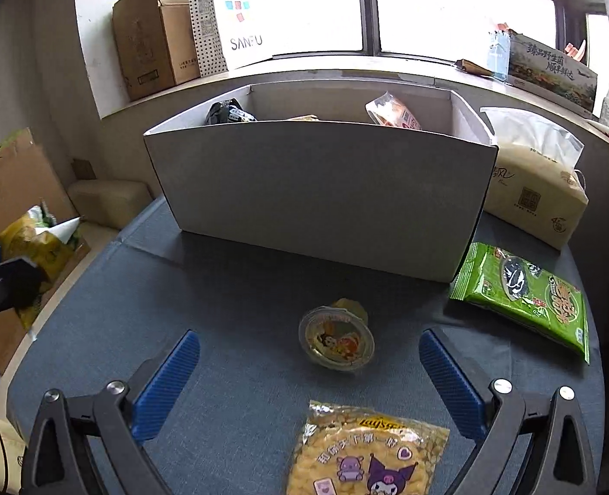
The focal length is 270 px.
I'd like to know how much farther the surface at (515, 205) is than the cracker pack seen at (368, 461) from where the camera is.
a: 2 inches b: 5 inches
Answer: b: 5 inches
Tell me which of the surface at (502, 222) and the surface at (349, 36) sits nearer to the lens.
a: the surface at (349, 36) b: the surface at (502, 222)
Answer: b: the surface at (502, 222)
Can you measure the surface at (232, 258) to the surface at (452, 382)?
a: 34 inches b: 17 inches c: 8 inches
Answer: c: 8 inches
